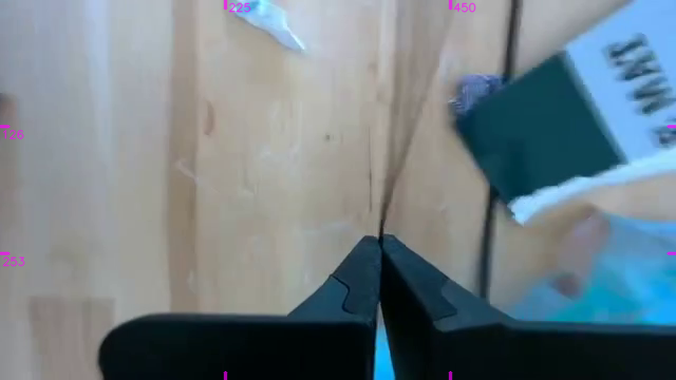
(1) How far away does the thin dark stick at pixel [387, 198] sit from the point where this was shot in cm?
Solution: 17.1 cm
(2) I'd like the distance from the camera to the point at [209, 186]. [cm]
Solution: 16.9 cm
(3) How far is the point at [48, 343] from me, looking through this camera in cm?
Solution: 17.2 cm
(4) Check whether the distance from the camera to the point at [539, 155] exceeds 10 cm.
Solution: yep
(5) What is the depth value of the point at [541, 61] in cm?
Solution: 16.7 cm
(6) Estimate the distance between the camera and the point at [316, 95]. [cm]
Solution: 16.7 cm
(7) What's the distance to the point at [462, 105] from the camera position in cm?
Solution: 16.9 cm
